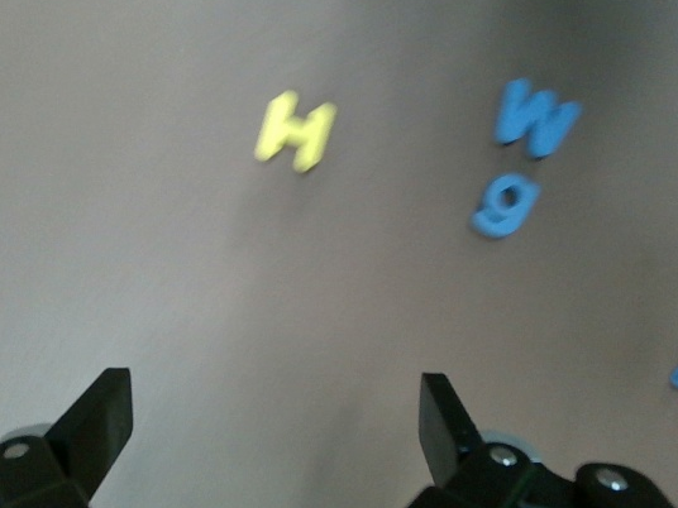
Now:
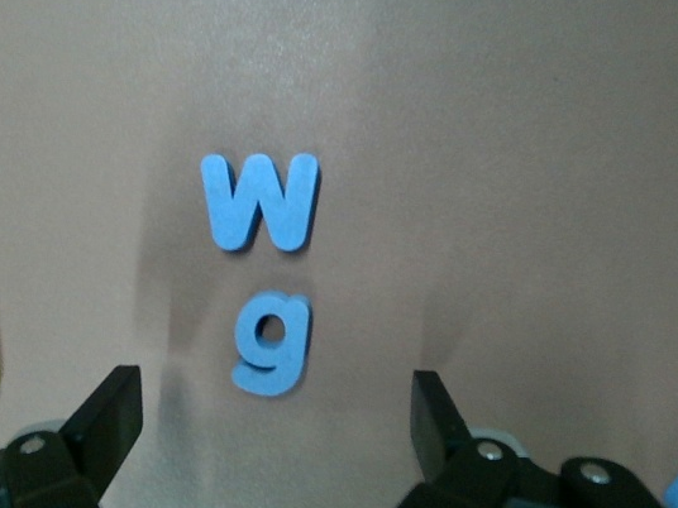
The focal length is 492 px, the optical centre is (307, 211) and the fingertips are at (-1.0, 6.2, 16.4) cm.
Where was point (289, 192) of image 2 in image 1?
[558, 120]
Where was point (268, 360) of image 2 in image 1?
[500, 214]
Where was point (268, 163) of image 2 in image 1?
[554, 98]
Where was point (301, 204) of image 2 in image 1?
[562, 130]
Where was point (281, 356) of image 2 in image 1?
[510, 214]
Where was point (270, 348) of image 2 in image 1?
[504, 207]
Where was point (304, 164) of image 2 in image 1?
[572, 108]
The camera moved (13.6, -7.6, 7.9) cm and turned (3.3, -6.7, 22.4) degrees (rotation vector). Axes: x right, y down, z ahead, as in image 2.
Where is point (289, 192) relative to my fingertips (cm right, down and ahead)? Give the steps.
Match in image 1: (558, 120)
Lens distortion: small
Corrected for the turn = (558, 120) rotated by (-3.3, 6.7, -22.4) degrees = (577, 39)
Shift in x = 577 - 289 = 288 px
Pixels from centre = 577 - 307 = 270 px
Depth = (focal length · move right - pixels from centre · move ahead) / shift = (492 · 13.6 - 270 · 7.9) / 288 = (6691.2 - 2133) / 288 = 4558.2 / 288 = 15.8 cm
Right of the camera = (x - centre x) · depth / focal length = (289 - 307) · 15.8 / 492 = -0.6 cm
Down from the camera = (y - centre y) · depth / focal length = (192 - 211) · 15.8 / 492 = -0.6 cm
From the fingertips = (right, down, depth) - fingertips = (-0.6, -0.6, 15.8) - (-1.0, 6.2, 16.4) = (0.4, -6.8, -0.6) cm
If I closed now, would that point be between the fingertips? no
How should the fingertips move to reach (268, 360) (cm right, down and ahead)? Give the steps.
Match in image 1: (500, 214)
Lens distortion: small
Corrected for the turn = (500, 214) rotated by (-3.3, 6.7, -22.4) degrees = (559, 153)
Shift in x = 559 - 268 = 291 px
Pixels from centre = 559 - 307 = 252 px
Depth = (focal length · move right - pixels from centre · move ahead) / shift = (492 · 13.6 - 252 · 7.9) / 291 = (6691.2 - 1990.8) / 291 = 4700.4 / 291 = 16.2 cm
Right of the camera = (x - centre x) · depth / focal length = (268 - 307) · 16.2 / 492 = -1.3 cm
Down from the camera = (y - centre y) · depth / focal length = (360 - 211) · 16.2 / 492 = 4.9 cm
From the fingertips = (right, down, depth) - fingertips = (-1.3, 4.9, 16.2) - (-1.0, 6.2, 16.4) = (-0.3, -1.3, -0.2) cm
If I closed now, would that point be between the fingertips? maybe
